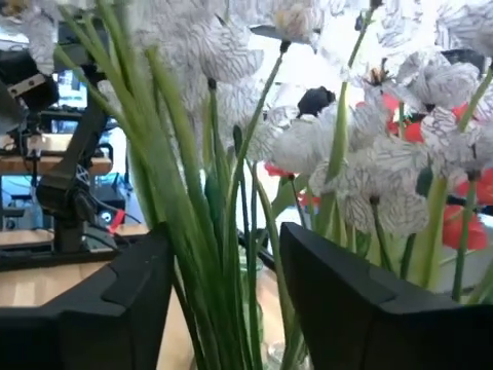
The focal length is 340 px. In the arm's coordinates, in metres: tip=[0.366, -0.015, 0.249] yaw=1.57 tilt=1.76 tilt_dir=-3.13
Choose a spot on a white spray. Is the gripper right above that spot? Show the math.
White spray: pixel (216, 154)
Where the gripper would land: (236, 238)
Error right in the picture ≈ -0.008 m
Error up in the picture ≈ 0.002 m
Picture right, in the arm's axes = (cos(yaw), sin(yaw)) = (cos(1.57), sin(1.57)) = (0.001, 1.000)
Picture up, in the arm's axes = (-sin(yaw), cos(yaw)) = (-1.000, 0.001)
Move = error right × picture right + error up × picture up = -0.008 × (0.001, 1.000) + 0.002 × (-1.000, 0.001) = (-0.002, -0.008) m
Target = tip + move = (0.366, -0.015) + (-0.002, -0.008) = (0.364, -0.023) m
Length of the move = √((-0.002)² + (-0.008)²) = 0.008 m
Lined up (within 0.02 m)? 0.008 < 0.02, so yes
